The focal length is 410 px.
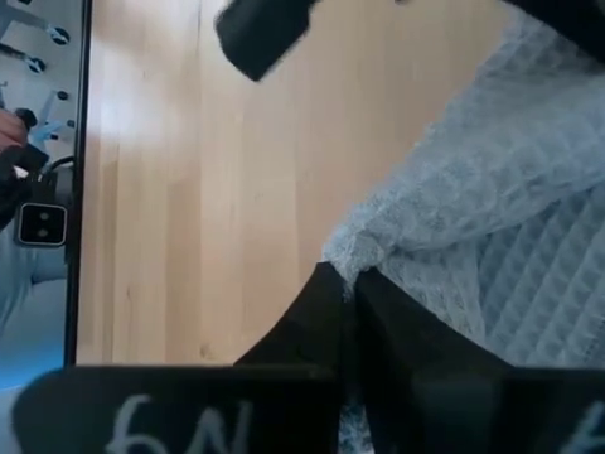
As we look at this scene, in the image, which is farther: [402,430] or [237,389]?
[402,430]

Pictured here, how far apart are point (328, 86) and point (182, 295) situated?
0.19 metres

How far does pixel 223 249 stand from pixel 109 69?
0.30 m

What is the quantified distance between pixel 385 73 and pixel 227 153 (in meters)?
0.13

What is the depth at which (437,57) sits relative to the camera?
0.19 m

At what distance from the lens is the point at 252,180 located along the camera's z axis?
10.55 inches

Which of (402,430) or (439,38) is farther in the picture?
(439,38)

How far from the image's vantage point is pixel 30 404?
0.04m

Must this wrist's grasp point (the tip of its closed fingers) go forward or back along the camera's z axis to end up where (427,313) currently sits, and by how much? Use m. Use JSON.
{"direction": "back", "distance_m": 0.029}

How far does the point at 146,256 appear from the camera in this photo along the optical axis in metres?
0.35

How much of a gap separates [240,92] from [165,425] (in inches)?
10.87

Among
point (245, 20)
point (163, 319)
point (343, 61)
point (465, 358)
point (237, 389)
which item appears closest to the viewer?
point (237, 389)

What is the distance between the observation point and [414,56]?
19.6cm

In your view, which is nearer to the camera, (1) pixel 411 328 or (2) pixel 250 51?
(1) pixel 411 328

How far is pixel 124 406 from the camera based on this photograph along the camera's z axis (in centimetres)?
3.4

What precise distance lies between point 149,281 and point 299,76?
0.21 metres

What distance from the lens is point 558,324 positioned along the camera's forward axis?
129 mm

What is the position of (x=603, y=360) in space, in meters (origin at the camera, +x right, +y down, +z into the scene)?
(0.092, 0.041, 0.124)

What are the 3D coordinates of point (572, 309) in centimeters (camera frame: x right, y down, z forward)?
(8.5, 2.6, 12.7)

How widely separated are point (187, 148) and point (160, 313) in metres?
0.14

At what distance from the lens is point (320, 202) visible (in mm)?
228

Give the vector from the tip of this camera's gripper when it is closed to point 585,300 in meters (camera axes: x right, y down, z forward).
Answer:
(0.077, 0.004, 0.017)

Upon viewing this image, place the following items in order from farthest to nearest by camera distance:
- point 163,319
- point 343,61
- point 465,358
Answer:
1. point 163,319
2. point 343,61
3. point 465,358

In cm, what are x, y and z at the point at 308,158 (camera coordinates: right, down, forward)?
(0.3, -4.0, 23.7)

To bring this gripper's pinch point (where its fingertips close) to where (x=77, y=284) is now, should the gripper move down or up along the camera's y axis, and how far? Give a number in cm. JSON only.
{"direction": "down", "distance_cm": 4.5}

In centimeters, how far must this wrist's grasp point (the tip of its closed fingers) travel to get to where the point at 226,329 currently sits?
18.3

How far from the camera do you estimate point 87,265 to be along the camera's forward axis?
444 mm
